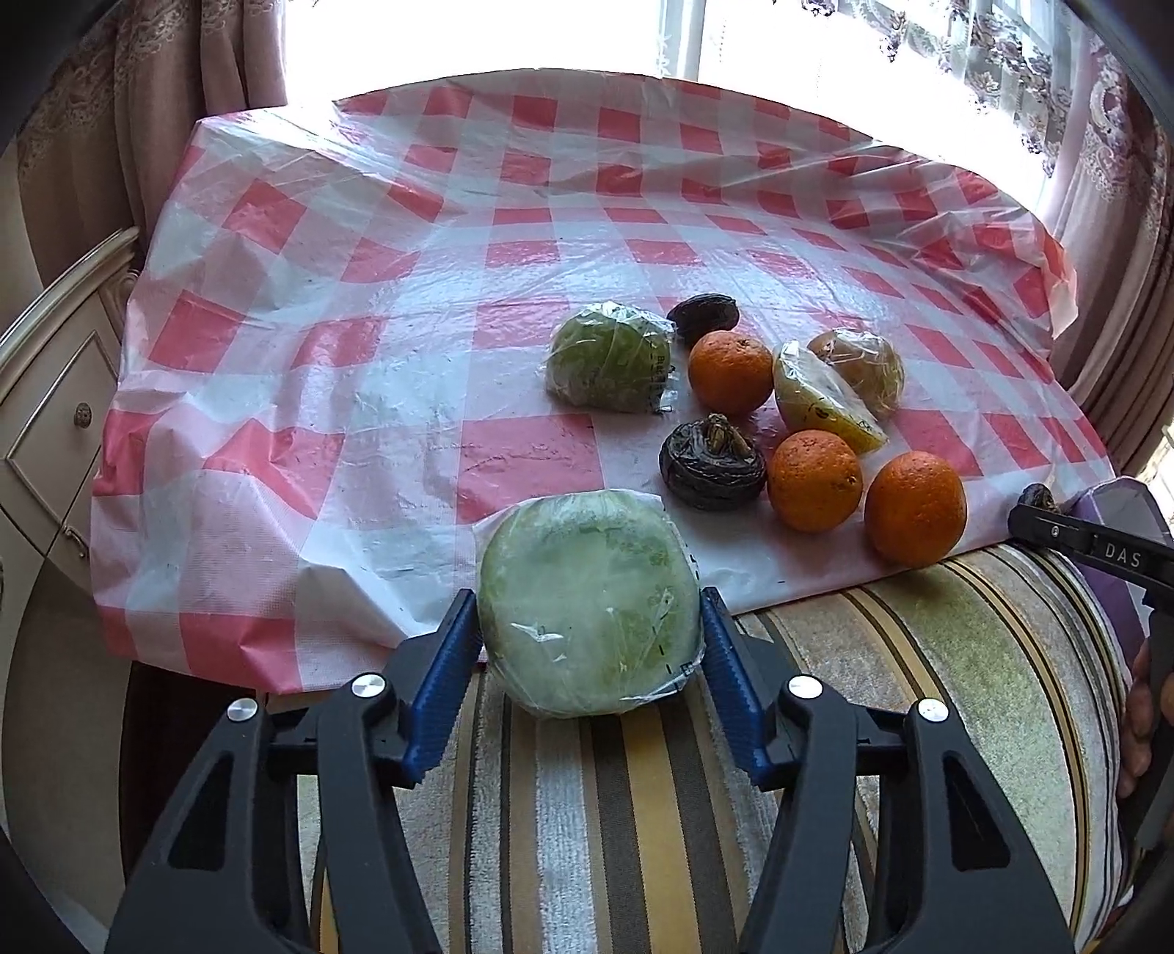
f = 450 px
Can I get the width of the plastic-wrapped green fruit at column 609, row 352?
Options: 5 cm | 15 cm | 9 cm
5 cm
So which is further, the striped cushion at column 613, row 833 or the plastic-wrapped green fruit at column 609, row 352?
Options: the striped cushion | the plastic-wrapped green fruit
the plastic-wrapped green fruit
